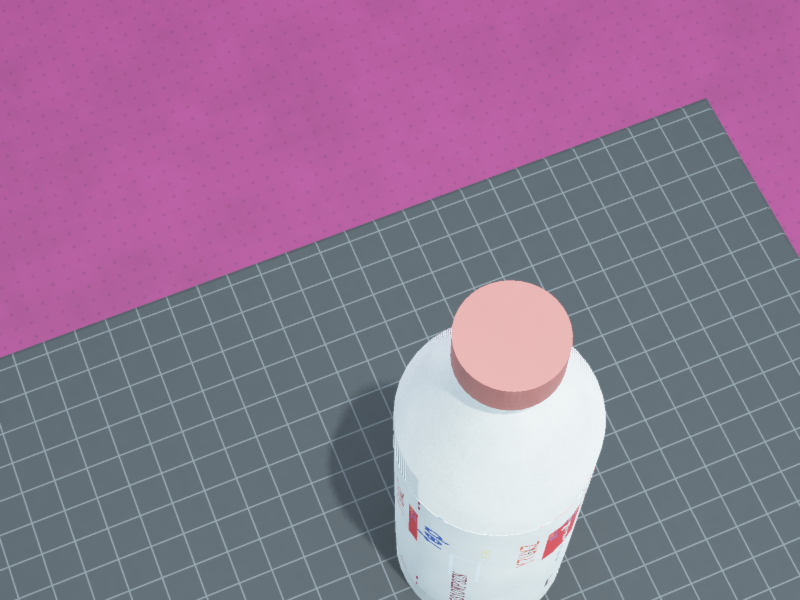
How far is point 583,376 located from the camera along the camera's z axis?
0.421 metres

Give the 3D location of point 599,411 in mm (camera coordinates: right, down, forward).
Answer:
(55, 31, 427)

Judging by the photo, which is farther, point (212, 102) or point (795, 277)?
point (212, 102)

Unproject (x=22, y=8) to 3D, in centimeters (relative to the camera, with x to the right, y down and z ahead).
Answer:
(-34.7, -26.8, 141.6)

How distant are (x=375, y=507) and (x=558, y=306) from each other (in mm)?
191

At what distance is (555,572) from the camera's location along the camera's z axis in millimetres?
524

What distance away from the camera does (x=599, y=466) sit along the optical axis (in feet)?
1.837

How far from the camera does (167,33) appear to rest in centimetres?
140.4

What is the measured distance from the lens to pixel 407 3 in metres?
1.417

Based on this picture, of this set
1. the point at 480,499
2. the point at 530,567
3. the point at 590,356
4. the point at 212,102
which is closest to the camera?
the point at 480,499

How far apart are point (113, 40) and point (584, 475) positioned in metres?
1.065

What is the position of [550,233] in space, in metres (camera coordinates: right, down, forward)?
(0.059, -0.026, 0.600)

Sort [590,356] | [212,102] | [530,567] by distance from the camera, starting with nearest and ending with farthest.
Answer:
[530,567]
[590,356]
[212,102]

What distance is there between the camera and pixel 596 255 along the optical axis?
0.595m

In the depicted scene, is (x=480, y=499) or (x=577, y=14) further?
(x=577, y=14)

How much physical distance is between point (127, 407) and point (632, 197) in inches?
8.32

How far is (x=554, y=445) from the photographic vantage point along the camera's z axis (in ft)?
1.336

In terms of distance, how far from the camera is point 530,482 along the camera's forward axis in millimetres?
412

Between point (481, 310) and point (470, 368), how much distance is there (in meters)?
0.016

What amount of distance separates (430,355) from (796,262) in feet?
0.742

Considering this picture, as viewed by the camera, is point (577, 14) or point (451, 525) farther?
point (577, 14)

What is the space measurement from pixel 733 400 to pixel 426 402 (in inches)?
7.71

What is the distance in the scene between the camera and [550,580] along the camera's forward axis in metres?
0.525
